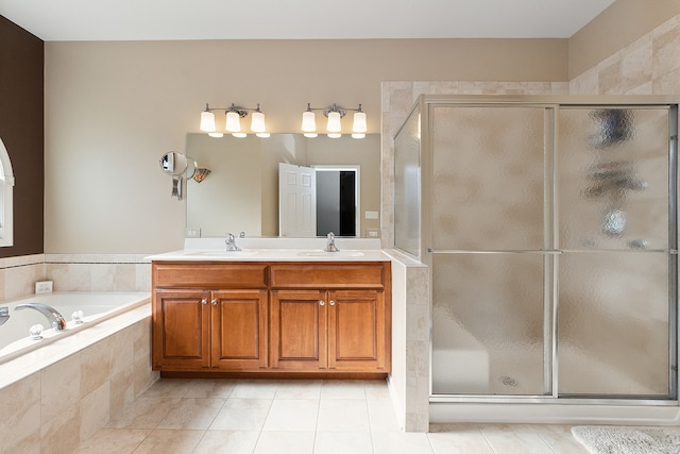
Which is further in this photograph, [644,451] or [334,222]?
[334,222]

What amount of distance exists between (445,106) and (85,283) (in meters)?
3.07

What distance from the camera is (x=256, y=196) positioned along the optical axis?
3160 millimetres

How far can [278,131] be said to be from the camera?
10.5 ft

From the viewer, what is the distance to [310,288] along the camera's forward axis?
2.58 meters

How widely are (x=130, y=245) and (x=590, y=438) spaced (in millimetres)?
3357

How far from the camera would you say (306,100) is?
3195mm

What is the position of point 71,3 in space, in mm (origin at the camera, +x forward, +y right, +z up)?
(2672, -1842, 1532)

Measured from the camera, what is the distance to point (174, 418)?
2.18m

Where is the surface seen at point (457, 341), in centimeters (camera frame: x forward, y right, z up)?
(210, 63, -62)

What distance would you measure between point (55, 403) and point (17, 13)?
9.02 feet

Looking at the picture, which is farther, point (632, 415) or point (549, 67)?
point (549, 67)

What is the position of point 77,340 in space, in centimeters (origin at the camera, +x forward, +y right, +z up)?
(204, -138, -60)

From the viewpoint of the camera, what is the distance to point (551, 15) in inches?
112

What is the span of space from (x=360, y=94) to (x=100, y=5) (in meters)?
1.95

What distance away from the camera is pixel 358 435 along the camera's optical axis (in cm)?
202

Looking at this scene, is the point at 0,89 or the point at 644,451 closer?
the point at 644,451

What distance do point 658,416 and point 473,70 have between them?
261 centimetres

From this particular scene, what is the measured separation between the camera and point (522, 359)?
2.11 m

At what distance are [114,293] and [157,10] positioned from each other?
216cm

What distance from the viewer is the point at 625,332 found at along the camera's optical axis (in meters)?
2.10
